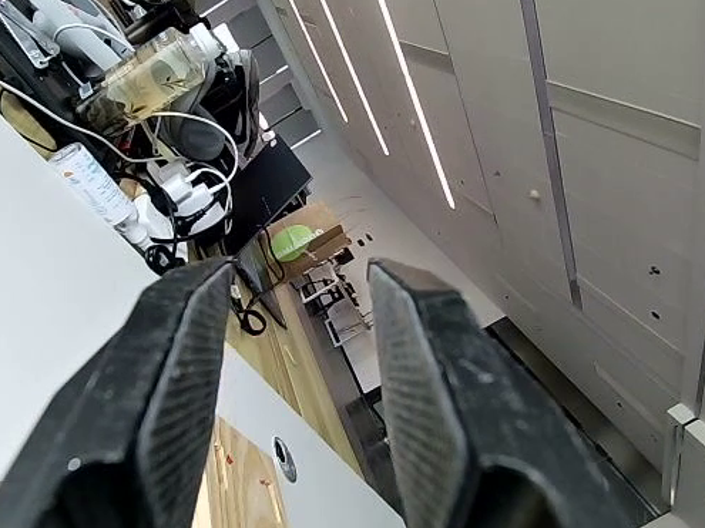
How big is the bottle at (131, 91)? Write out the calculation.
Actual span ≈ 17.7 cm
Endpoints: (88, 122), (212, 36)
Span in pixels = √((212 − 88)² + (122 − 36)²) = 151 px
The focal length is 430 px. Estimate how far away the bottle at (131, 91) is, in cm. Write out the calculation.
Depth = focal length × actual span / span in pixels = 430 × 17.7 / 151 = 50.4 cm
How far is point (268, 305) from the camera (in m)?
0.99
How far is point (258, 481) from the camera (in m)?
0.40
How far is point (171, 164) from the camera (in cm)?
64.4
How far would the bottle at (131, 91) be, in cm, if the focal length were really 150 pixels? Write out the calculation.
Depth = focal length × actual span / span in pixels = 150 × 17.7 / 151 = 17.6 cm
